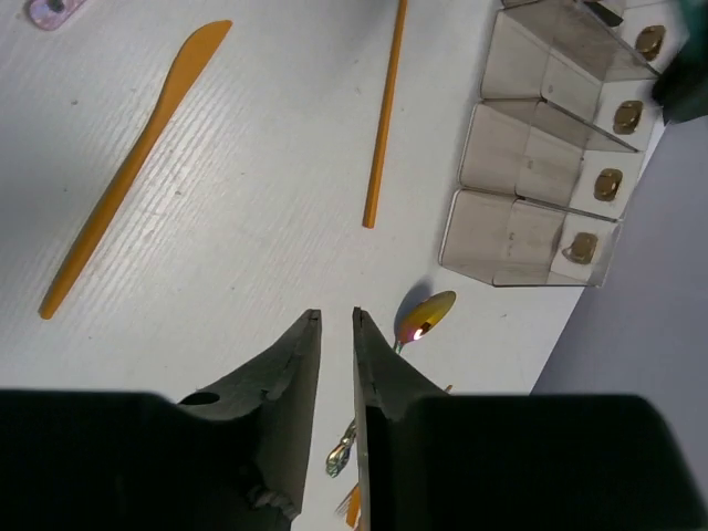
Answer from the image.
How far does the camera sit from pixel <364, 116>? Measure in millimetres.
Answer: About 315 mm.
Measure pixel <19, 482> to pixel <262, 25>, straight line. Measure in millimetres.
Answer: approx 276 mm
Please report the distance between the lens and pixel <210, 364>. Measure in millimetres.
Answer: Roughly 295 mm from the viewpoint.
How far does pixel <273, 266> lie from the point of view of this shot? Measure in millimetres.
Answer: About 304 mm from the camera.
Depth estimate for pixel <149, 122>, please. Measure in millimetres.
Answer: Pixel <149, 122> sits about 231 mm away.
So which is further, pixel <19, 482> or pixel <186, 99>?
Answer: It's pixel <186, 99>.
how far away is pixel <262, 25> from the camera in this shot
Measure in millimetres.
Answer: Estimated at 253 mm.
